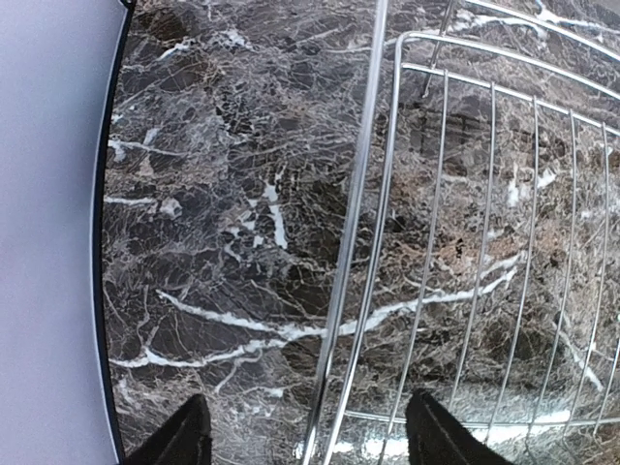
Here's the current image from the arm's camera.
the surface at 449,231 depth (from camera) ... 182mm
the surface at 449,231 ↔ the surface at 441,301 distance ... 42mm
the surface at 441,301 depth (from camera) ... 180mm
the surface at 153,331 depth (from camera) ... 201mm
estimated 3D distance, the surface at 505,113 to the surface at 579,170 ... 69mm
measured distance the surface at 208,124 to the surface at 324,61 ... 87mm
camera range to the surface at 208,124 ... 206mm
